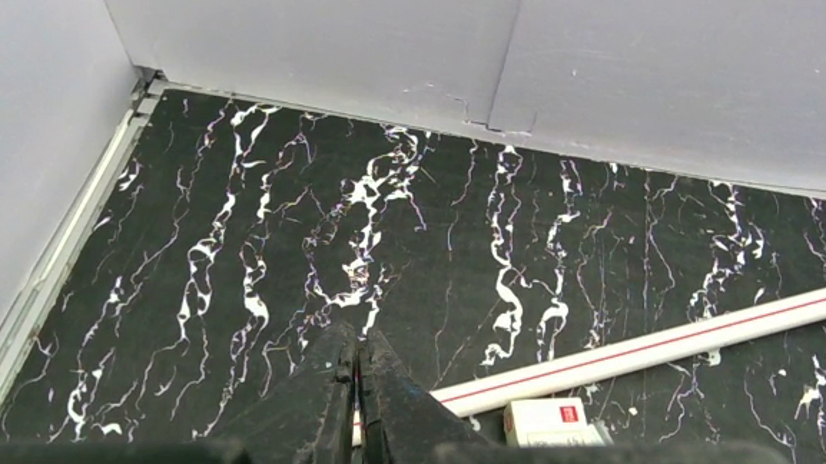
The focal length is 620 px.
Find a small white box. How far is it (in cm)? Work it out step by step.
Pixel: (546, 423)
Endpoints: (504, 423), (588, 421)
Size in pixels = √((588 - 504)² + (423 - 421)²) = 84 px
True size ≈ 6.1 cm
Distance = focal length × true size / size in pixels = 620 × 6.1 / 84 = 45.0 cm
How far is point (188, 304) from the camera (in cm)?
54.0
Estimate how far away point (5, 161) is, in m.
0.531
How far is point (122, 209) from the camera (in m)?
0.589
